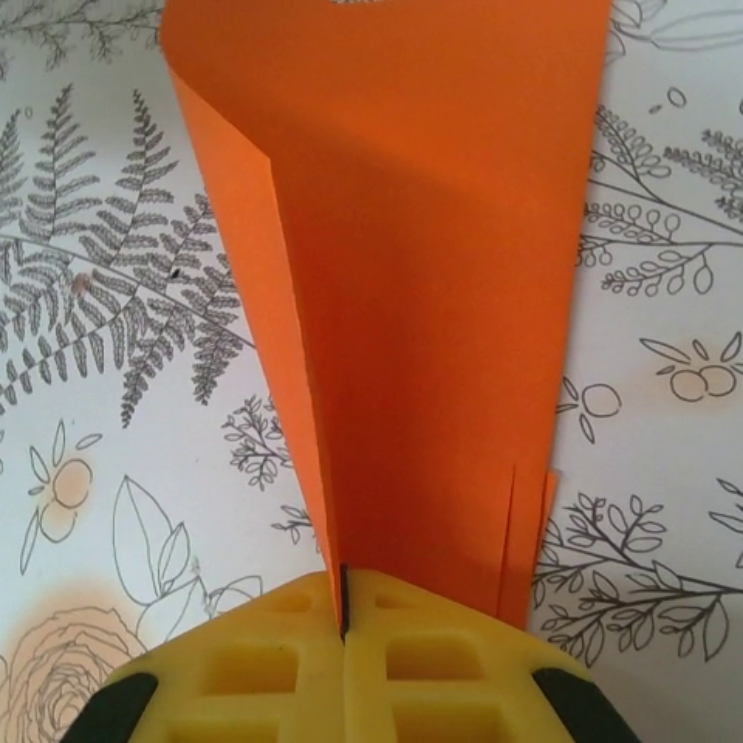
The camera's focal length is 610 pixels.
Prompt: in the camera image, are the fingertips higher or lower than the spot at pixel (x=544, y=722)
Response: The fingertips are higher in the camera image.

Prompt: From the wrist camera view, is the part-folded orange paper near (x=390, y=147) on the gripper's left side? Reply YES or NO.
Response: NO.

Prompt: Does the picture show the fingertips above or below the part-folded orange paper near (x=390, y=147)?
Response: The fingertips appear below the part-folded orange paper near (x=390, y=147) in the picture.

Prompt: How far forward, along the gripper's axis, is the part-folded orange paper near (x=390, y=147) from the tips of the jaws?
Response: 5.7 centimeters in the pointing direction.

